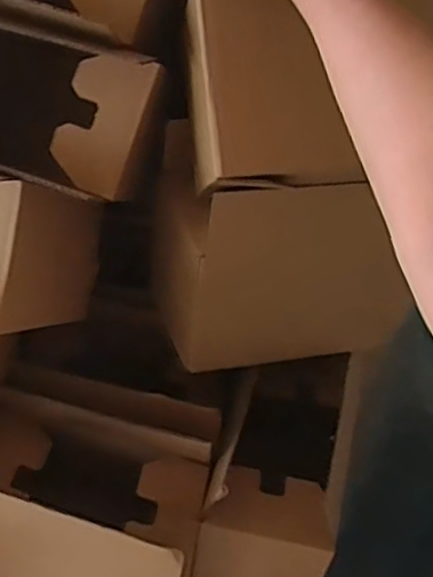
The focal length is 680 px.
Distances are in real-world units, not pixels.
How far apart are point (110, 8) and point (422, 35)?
0.30m

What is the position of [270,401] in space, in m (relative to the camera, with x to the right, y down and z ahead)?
(0.057, 0.121, 0.767)

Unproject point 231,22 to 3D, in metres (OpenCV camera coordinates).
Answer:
(0.011, -0.210, 0.518)

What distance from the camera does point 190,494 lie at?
0.69 meters

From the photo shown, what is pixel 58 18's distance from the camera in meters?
0.52

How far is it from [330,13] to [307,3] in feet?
0.08

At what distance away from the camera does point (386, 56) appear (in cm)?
36.9

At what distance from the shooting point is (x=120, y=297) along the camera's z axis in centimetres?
76.2

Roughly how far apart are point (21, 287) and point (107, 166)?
126 mm

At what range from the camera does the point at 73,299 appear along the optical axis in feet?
2.13

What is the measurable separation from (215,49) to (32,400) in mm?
411

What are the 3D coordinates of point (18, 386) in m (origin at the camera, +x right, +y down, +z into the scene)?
(-0.208, 0.101, 0.713)

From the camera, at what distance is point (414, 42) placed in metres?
0.36

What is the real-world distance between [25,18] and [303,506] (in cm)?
50.9

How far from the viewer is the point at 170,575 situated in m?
0.61

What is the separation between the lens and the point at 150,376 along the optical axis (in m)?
0.78

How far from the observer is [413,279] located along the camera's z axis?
348 mm
